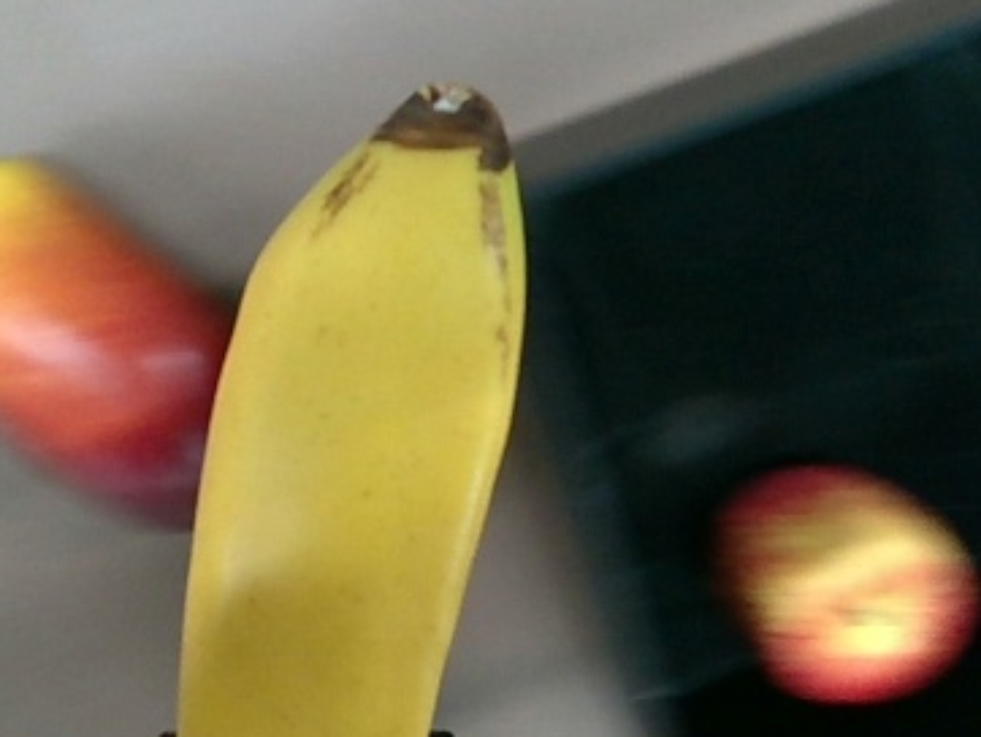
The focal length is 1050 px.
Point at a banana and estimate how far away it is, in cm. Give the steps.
Position in the image: (372, 364)
Opposite edges: (192, 533), (464, 586)
Size in the image = sqrt((464 - 192)**2 + (586 - 533)**2) = 277 px
Actual size ~ 3.3 cm
Distance = focal length * actual size / size in the image = 1050 * 3.3 / 277 = 12.5 cm
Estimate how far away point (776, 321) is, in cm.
35.8
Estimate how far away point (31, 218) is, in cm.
27.5
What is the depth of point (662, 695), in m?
0.404
